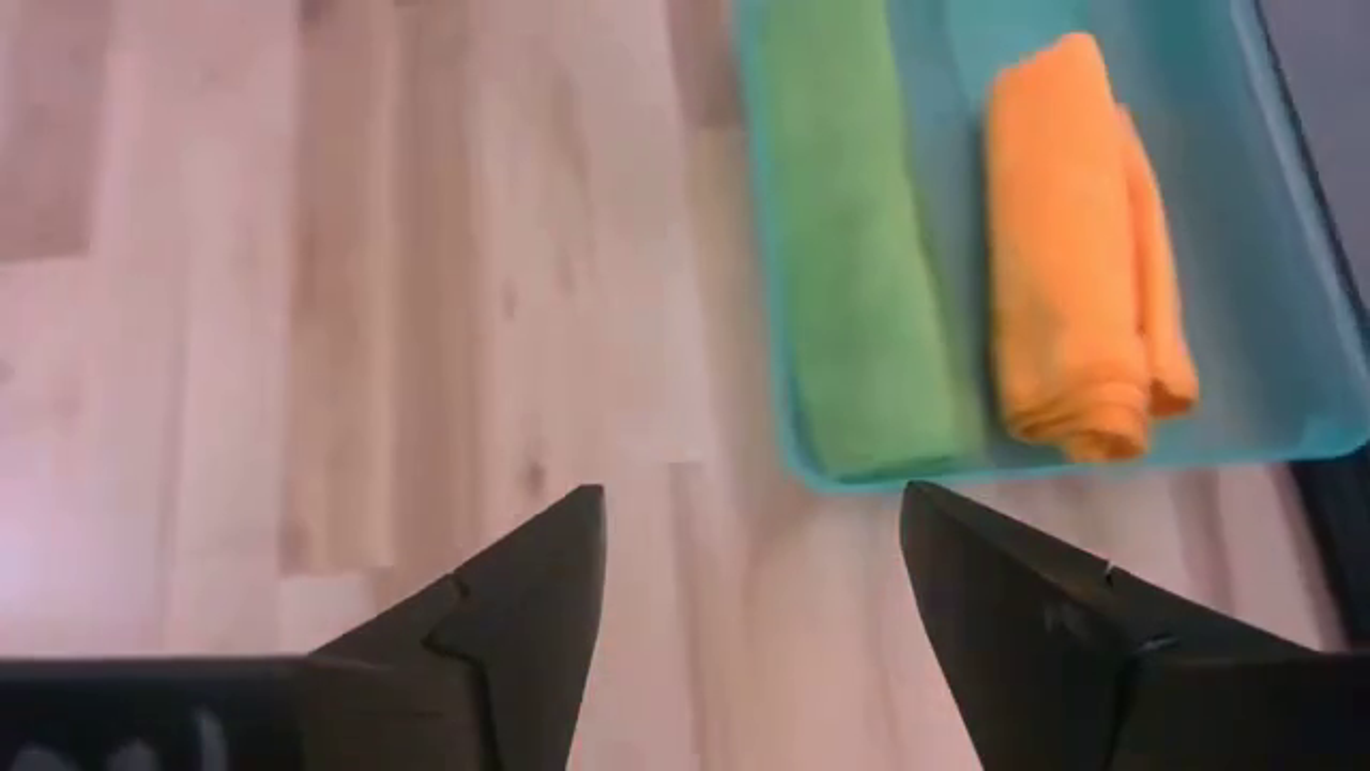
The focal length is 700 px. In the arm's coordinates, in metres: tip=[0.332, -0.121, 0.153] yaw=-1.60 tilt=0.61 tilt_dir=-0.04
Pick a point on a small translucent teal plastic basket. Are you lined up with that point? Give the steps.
Small translucent teal plastic basket: pixel (953, 88)
Going straight down, the gripper lands at: (711, 544)
Offset right in the picture ~ 0.115 m
Offset up in the picture ~ 0.207 m
Picture right, in the arm's axes = (cos(yaw), sin(yaw)) = (cos(-1.60), sin(-1.60)) = (-0.029, -1.000)
Picture up, in the arm's axes = (-sin(yaw), cos(yaw)) = (1.000, -0.029)
Move = offset right * picture right + offset up * picture up = 0.115 * (-0.029, -1.000) + 0.207 * (1.000, -0.029) = (0.204, -0.121) m
Goal = tip + move = (0.332, -0.121) + (0.204, -0.121) = (0.536, -0.242) m
Length of the move = sqrt(0.204**2 + (-0.121)**2) = 0.237 m
Lined up (within 0.02 m)? 0.237 >= 0.02, so no
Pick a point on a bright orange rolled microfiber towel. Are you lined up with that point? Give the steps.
Bright orange rolled microfiber towel: pixel (1075, 258)
Going straight down, the gripper lands at: (711, 544)
Offset right in the picture ~ 0.132 m
Offset up in the picture ~ 0.101 m
Picture right, in the arm's axes = (cos(yaw), sin(yaw)) = (cos(-1.60), sin(-1.60)) = (-0.029, -1.000)
Picture up, in the arm's axes = (-sin(yaw), cos(yaw)) = (1.000, -0.029)
Move = offset right * picture right + offset up * picture up = 0.132 * (-0.029, -1.000) + 0.101 * (1.000, -0.029) = (0.097, -0.135) m
Goal = tip + move = (0.332, -0.121) + (0.097, -0.135) = (0.429, -0.256) m
Length of the move = sqrt(0.097**2 + (-0.135)**2) = 0.166 m
Lined up (within 0.02 m)? 0.166 >= 0.02, so no
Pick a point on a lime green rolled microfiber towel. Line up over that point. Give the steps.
Lime green rolled microfiber towel: pixel (857, 258)
Going straight down, the gripper lands at: (711, 544)
Offset right in the picture ~ 0.054 m
Offset up in the picture ~ 0.105 m
Picture right, in the arm's axes = (cos(yaw), sin(yaw)) = (cos(-1.60), sin(-1.60)) = (-0.029, -1.000)
Picture up, in the arm's axes = (-sin(yaw), cos(yaw)) = (1.000, -0.029)
Move = offset right * picture right + offset up * picture up = 0.054 * (-0.029, -1.000) + 0.105 * (1.000, -0.029) = (0.103, -0.057) m
Goal = tip + move = (0.332, -0.121) + (0.103, -0.057) = (0.435, -0.178) m
Length of the move = sqrt(0.103**2 + (-0.057)**2) = 0.118 m
Lined up before the move (within 0.02 m)? 0.118 >= 0.02, so no
